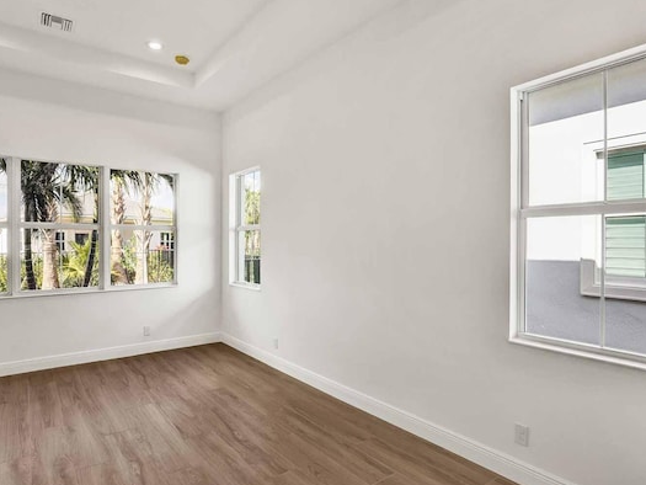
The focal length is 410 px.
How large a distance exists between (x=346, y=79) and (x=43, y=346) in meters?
3.93

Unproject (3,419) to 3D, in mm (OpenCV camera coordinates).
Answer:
(-2360, 1301, 2967)

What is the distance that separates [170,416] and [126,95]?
347 cm

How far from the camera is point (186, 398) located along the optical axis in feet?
11.2

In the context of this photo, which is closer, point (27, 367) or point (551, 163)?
point (551, 163)

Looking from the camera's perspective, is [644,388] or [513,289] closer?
[644,388]

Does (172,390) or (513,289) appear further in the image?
(172,390)

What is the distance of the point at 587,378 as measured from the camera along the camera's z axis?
2.05 meters

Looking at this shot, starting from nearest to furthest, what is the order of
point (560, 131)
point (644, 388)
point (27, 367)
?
point (644, 388) < point (560, 131) < point (27, 367)

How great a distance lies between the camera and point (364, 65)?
10.5ft

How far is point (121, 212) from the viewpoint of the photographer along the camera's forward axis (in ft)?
15.1

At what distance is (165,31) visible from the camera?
357 cm

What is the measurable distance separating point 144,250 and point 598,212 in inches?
173

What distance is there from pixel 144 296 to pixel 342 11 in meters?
3.64

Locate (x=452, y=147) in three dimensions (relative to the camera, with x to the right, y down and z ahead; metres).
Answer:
(0.81, -0.60, 2.61)

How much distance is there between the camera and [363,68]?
3197 millimetres

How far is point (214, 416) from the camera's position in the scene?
10.1 ft

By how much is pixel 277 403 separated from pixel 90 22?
356cm

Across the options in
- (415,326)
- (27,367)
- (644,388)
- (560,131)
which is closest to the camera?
(644,388)

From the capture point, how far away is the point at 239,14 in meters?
3.32

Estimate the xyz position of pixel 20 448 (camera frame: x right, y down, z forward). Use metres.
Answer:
(-1.92, 1.31, 2.56)

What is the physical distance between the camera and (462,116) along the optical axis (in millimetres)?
2559

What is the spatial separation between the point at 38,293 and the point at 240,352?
2181mm
